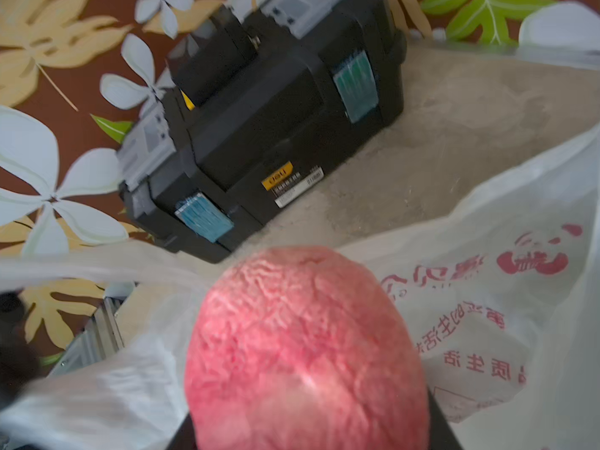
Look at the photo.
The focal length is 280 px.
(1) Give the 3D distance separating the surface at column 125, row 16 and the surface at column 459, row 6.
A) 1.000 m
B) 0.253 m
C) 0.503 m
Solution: C
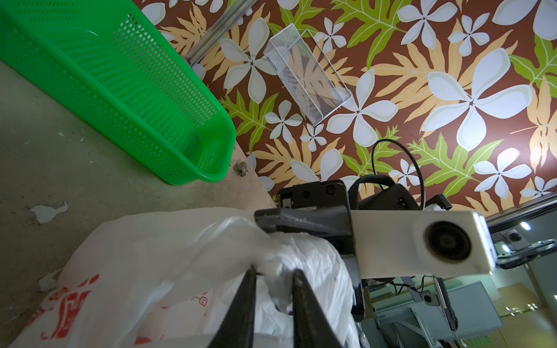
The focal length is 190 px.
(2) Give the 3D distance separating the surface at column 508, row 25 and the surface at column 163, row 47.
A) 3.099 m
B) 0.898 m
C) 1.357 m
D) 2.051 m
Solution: B
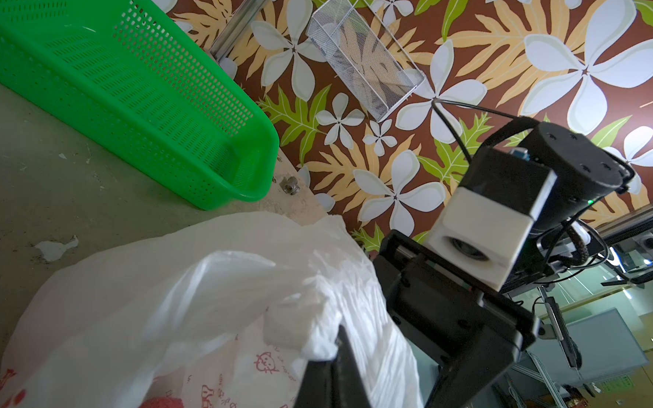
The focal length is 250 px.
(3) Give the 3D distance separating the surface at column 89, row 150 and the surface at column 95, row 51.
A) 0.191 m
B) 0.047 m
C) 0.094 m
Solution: A
